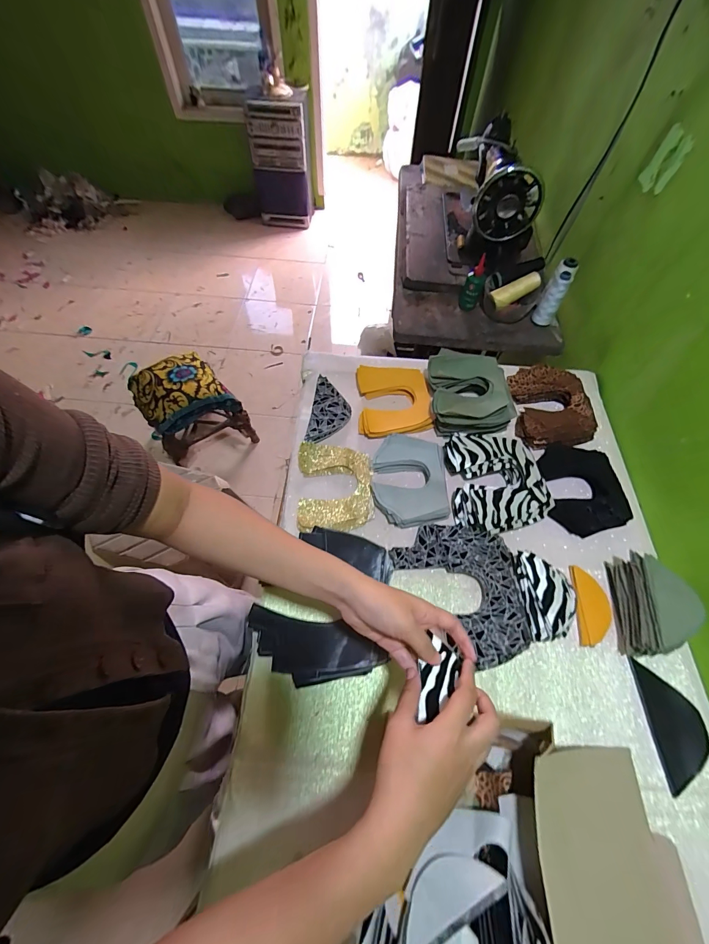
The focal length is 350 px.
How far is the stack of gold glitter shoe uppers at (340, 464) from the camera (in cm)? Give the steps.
Endpoints: (334, 445), (334, 530)
Physical span ≈ 14.4 cm
Span in the image = 530 - 445 = 85 px
Distance from the camera = focal length · physical span / span in the image = 350 · 14.4 / 85 = 59.3 cm
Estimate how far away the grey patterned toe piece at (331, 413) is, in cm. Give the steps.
Endpoints: (325, 376), (311, 442)
Physical span ≈ 12.8 cm
Span in the image = √((325 - 311)² + (442 - 376)²) = 67 px
Distance from the camera = focal length · physical span / span in the image = 350 · 12.8 / 67 = 66.9 cm
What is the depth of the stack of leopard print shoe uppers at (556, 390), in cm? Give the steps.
Endpoints: (515, 425), (597, 425)
Physical span ≈ 15.9 cm
Span in the image = 597 - 515 = 82 px
Distance from the camera = focal length · physical span / span in the image = 350 · 15.9 / 82 = 67.9 cm
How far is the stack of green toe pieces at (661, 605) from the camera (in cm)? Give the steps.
Endpoints: (634, 551), (635, 658)
Physical span ≈ 14.6 cm
Span in the image = √((635 - 634)² + (658 - 551)²) = 107 px
Distance from the camera = focal length · physical span / span in the image = 350 · 14.6 / 107 = 47.8 cm
